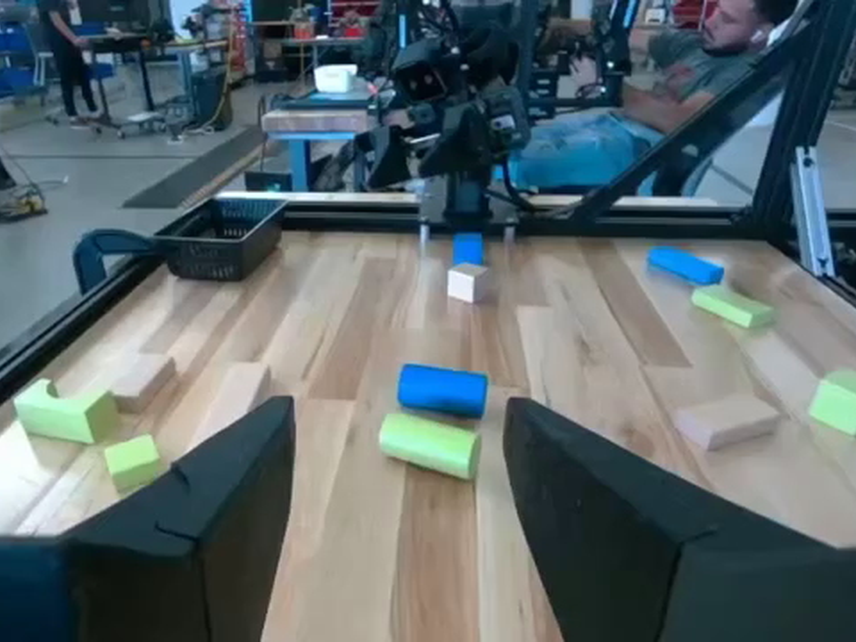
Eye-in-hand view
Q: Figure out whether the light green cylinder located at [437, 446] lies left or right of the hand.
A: Right
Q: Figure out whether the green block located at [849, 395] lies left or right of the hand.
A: Right
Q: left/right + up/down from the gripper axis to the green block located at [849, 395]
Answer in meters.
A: 0.321 meters right, then 0.120 meters down
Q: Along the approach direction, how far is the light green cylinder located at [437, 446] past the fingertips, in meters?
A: Roughly 0.221 meters
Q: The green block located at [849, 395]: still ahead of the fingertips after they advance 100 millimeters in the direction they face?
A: Yes
